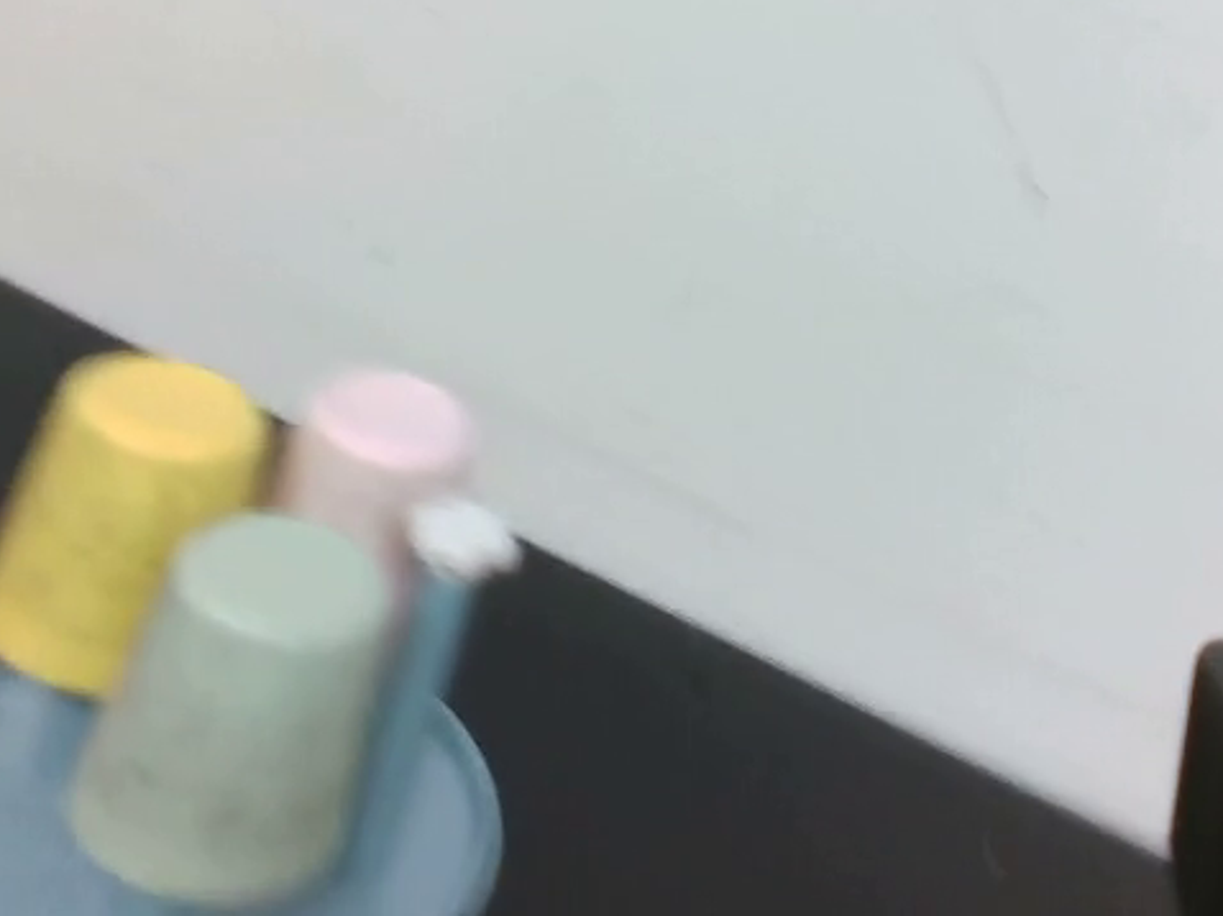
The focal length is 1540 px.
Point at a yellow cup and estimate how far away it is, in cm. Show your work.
Pixel: (147, 449)
Edge pixels: (44, 682), (189, 366)
Apparent size = √((189 − 44)² + (682 − 366)²) = 348 px
Actual size ≈ 9.0 cm
Depth = focal length × actual size ÷ apparent size = 1540 × 9.0 ÷ 348 = 39.8 cm
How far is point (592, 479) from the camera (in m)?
0.578
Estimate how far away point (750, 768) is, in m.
0.523
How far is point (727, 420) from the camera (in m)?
0.554
